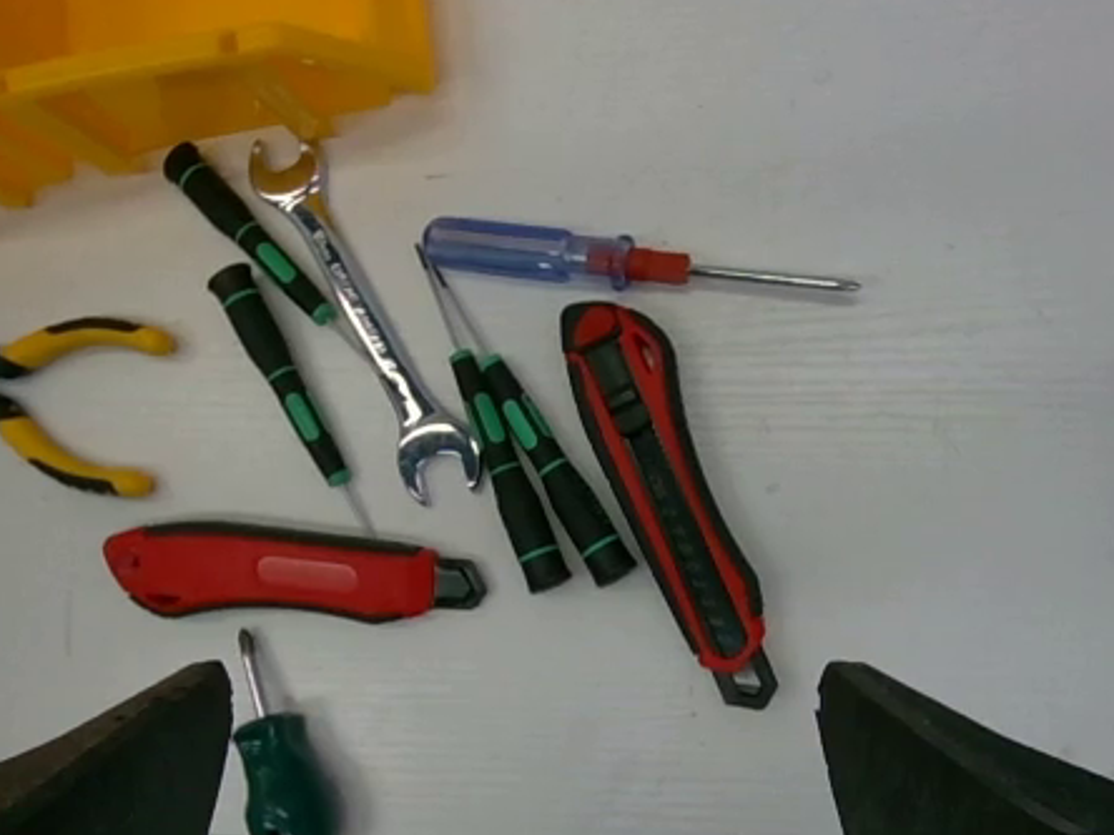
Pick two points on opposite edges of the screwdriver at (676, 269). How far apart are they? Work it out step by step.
Real span ≈ 16.2 cm
Edges: (422, 240), (856, 290)
Span in pixels = √((856 − 422)² + (290 − 240)²) = 437 px
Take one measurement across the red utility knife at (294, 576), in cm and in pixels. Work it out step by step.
Real span ≈ 3.0 cm
Edges: (293, 607), (296, 530)
Span in pixels = √((296 − 293)² + (607 − 530)²) = 77 px
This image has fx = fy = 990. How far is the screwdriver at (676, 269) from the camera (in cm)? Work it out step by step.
Distance = focal length × real span / span in pixels = 990 × 16.2 / 437 = 36.7 cm
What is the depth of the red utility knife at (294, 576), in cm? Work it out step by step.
Distance = focal length × real span / span in pixels = 990 × 3.0 / 77 = 38.6 cm
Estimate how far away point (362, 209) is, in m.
0.398
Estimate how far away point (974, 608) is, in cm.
34.1
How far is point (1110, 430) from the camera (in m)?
0.331
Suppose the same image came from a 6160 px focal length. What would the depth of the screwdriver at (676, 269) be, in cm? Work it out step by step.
Distance = focal length × real span / span in pixels = 6160 × 16.2 / 437 = 228.4 cm
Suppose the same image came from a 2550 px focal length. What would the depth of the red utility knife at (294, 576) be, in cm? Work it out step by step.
Distance = focal length × real span / span in pixels = 2550 × 3.0 / 77 = 99.4 cm
